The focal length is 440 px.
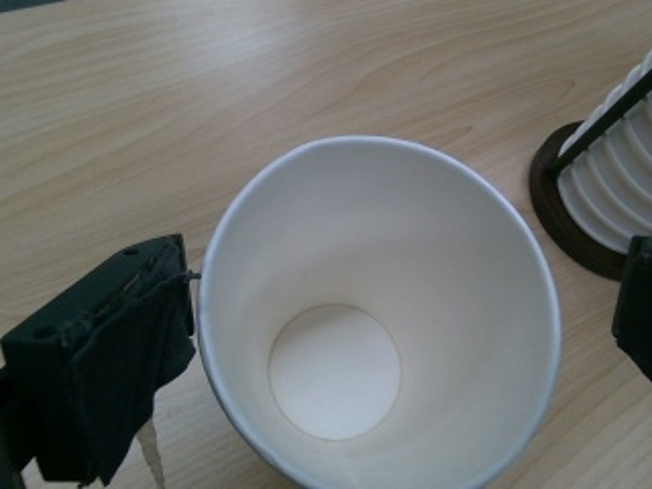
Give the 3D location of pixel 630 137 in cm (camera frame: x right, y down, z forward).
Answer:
(13.6, -4.8, 18.7)

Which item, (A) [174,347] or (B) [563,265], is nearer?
(A) [174,347]

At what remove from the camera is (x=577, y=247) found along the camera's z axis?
0.753 ft

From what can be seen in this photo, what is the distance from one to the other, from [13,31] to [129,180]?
0.415 feet

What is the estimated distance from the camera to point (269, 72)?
10.78 inches

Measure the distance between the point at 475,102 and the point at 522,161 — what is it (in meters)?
0.051

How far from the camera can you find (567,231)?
23.2cm

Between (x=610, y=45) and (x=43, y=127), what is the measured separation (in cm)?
38.7

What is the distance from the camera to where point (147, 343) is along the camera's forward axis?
0.256 ft

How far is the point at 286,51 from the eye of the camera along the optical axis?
0.928 ft

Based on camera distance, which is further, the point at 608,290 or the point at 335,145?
the point at 608,290

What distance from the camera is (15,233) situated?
214mm

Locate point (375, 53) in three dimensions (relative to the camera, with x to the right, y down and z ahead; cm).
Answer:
(3.4, -12.7, 29.2)

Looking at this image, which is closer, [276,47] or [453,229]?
[453,229]

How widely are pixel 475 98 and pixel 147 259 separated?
260mm

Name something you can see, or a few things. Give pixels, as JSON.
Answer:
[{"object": "paper cup", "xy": [373, 306]}]

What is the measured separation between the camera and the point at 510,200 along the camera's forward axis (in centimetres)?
25.1

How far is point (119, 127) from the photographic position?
245 mm
